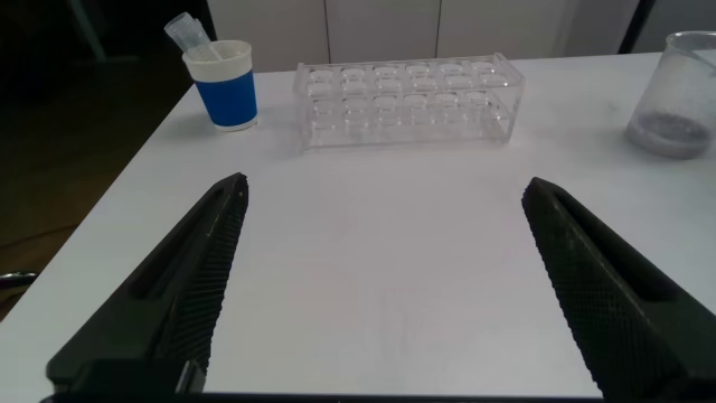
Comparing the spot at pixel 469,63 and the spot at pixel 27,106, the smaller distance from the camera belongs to the spot at pixel 469,63.
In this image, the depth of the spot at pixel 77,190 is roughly 1.67 m.
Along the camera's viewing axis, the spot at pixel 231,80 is 0.41 m out.
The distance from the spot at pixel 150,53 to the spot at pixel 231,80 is 3.18 m.
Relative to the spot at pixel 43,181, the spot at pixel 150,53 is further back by 1.24 m.
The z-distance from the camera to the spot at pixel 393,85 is 0.38 m.
